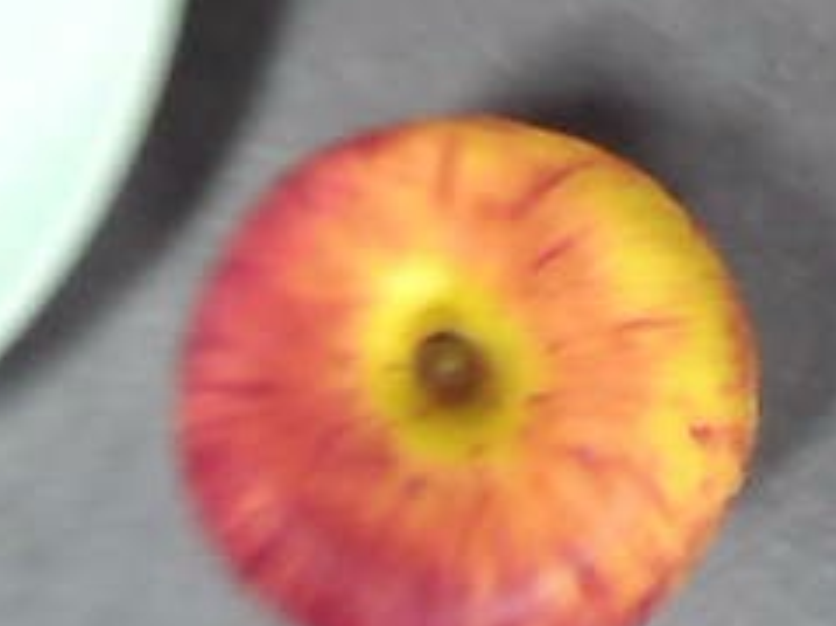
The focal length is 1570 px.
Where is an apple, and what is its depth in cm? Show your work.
Location: (466, 403)
Edges: (213, 270), (720, 523)
Size in pixels = √((720 − 213)² + (523 − 270)²) = 567 px
True size ≈ 6.7 cm
Distance from the camera = focal length × true size / size in pixels = 1570 × 6.7 / 567 = 18.6 cm
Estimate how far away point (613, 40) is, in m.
0.243
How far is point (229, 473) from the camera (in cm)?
18.4
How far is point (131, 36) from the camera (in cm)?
22.7
